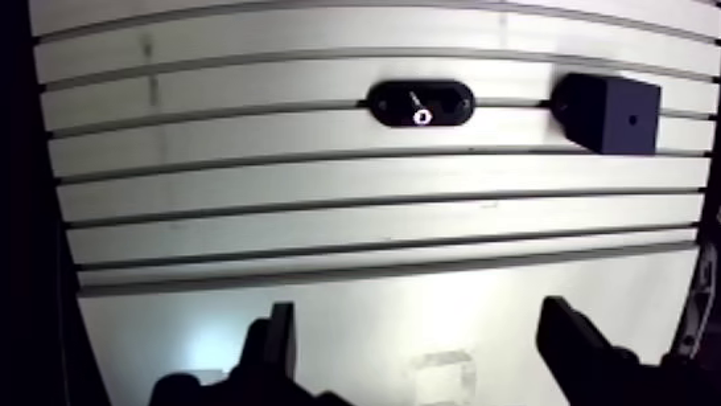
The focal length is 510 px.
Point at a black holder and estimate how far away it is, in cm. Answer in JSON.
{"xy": [453, 101], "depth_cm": 46.1}
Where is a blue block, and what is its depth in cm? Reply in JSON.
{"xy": [605, 98], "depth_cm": 41.7}
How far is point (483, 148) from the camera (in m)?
0.505
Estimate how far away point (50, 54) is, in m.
0.418
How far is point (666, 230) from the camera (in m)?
0.564
